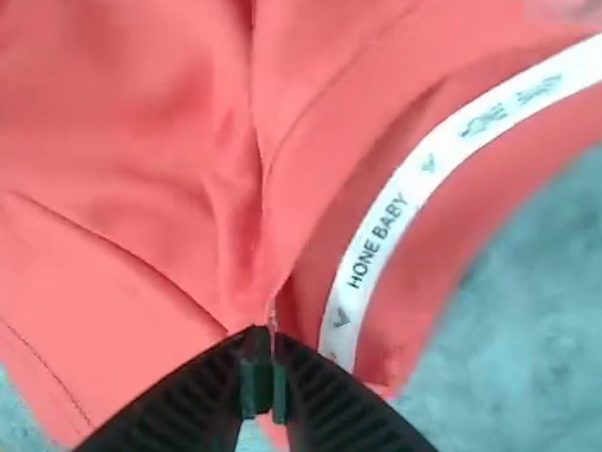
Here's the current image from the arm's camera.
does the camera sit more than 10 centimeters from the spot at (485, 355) Yes.
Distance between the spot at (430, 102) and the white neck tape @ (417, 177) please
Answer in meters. 0.02 meters.
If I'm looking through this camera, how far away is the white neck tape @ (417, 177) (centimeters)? 14 centimeters.
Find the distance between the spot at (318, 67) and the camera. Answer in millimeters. 133 millimeters.
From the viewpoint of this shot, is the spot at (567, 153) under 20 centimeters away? Yes.
